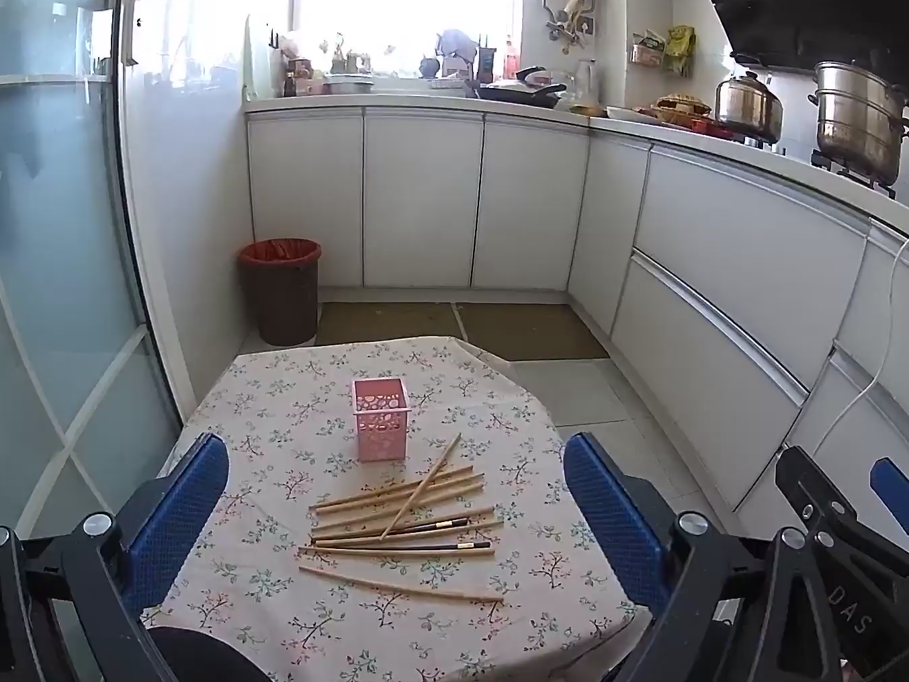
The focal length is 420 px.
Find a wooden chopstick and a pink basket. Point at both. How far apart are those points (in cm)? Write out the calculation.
Wooden chopstick: pixel (336, 576), depth ≈ 41.1 cm
Pink basket: pixel (381, 437), depth ≈ 56.3 cm
Difference across the image ≈ 14.3 cm
Depth difference = 56.3 - 41.1 = 15.2 cm
Total distance = √(difference across the image² + depth difference²) = √(14.3² + 15.2²) = 20.9 cm
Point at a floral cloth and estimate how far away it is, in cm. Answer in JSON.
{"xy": [351, 652], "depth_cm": 32.9}
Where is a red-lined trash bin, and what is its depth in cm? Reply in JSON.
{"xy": [277, 270], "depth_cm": 117.8}
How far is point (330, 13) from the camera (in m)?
1.546
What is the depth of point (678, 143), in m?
0.782
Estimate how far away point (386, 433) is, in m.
0.558
